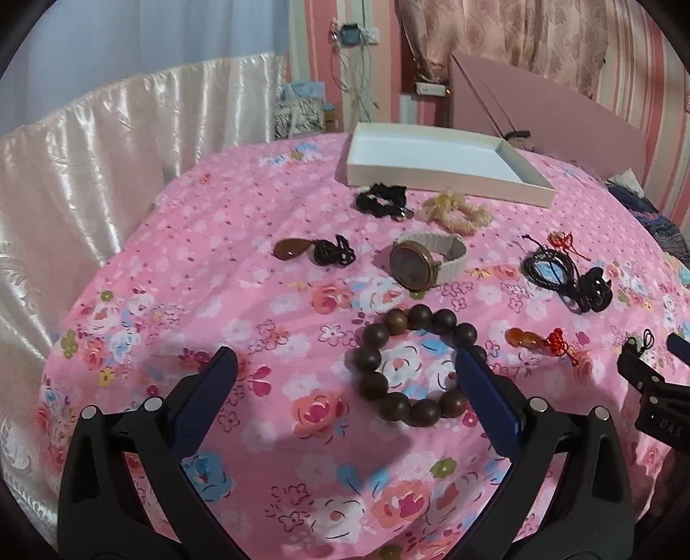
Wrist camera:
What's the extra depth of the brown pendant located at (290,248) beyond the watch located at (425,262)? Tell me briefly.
Something like 0.060 metres.

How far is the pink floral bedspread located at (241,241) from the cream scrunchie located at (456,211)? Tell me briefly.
Around 0.259 metres, point to point.

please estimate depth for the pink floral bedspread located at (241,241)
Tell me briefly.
That's 0.279 metres.

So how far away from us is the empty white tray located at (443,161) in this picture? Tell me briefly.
It's roughly 0.419 metres from the lens.

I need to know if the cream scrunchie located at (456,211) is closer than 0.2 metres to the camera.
no

